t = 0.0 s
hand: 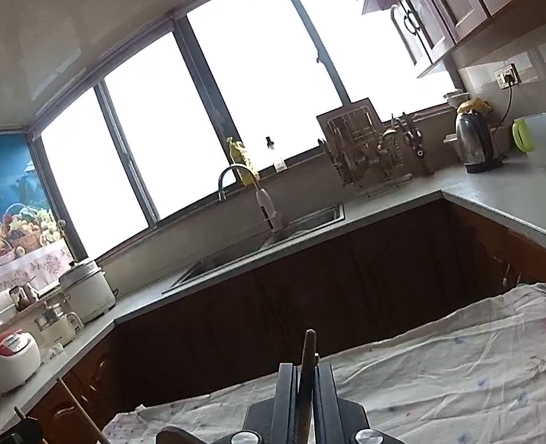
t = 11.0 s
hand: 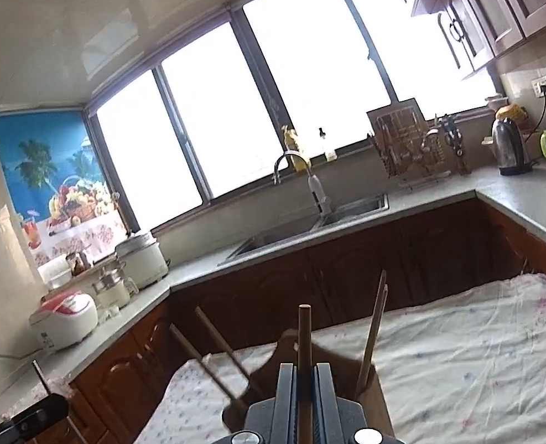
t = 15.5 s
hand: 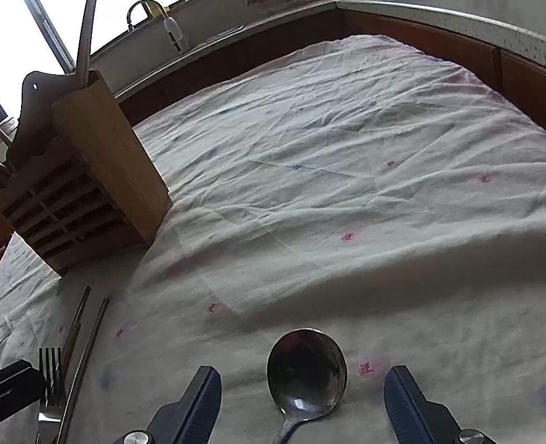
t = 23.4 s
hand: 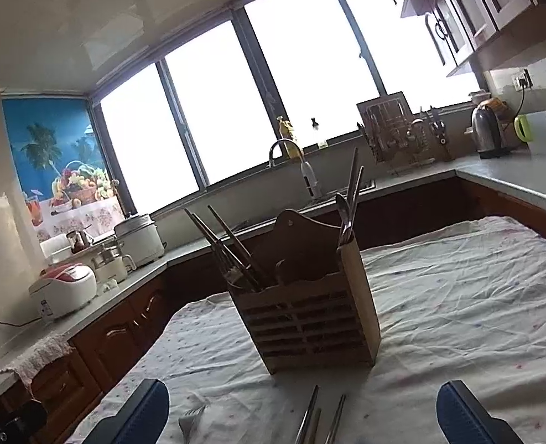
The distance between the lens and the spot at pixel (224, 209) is 2.198 m.
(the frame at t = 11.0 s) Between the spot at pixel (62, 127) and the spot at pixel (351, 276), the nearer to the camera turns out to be the spot at pixel (351, 276).
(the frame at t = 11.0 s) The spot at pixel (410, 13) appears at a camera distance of 1.468 m.
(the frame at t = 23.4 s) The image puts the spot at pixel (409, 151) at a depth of 1.622 m.
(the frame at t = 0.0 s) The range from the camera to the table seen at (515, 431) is 0.204 m.
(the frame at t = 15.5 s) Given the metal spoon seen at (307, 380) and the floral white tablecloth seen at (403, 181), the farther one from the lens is the floral white tablecloth.
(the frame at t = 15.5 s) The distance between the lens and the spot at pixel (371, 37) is 0.472 m.
